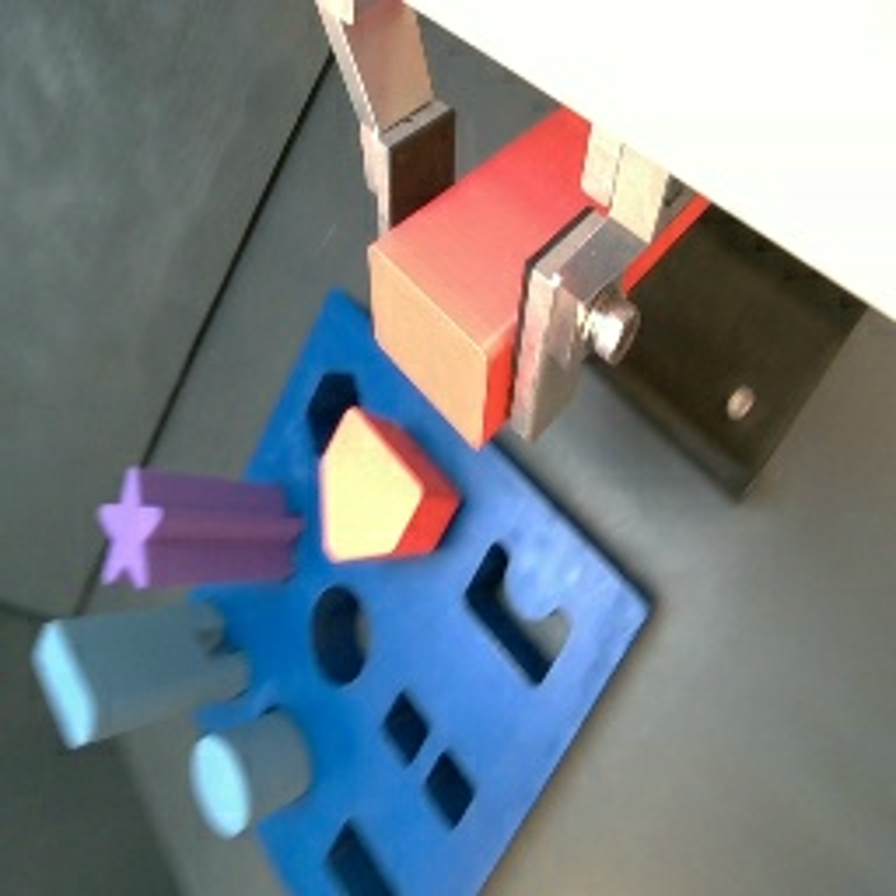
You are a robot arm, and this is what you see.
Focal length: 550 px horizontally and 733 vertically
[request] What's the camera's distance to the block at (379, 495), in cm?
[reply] About 25.5 centimeters.
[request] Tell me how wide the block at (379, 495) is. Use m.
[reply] My estimate is 0.062 meters.
